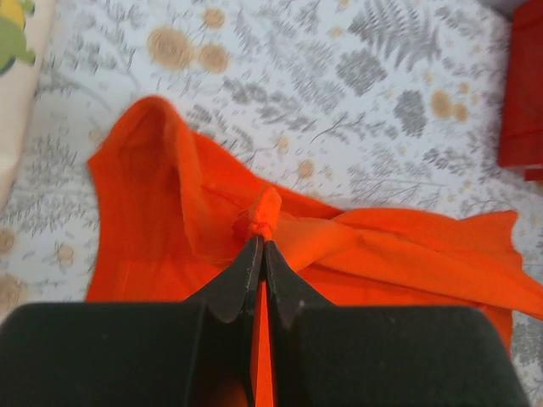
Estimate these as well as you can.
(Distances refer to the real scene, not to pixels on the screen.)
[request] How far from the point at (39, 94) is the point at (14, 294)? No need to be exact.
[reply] Roughly 15 centimetres in a straight line.
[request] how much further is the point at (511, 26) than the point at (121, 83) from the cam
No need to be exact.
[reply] Depth difference is 24 centimetres.
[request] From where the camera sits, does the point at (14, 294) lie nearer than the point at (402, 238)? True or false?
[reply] True
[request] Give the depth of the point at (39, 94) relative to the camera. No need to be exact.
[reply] The camera is 26 centimetres from the point at (39, 94).
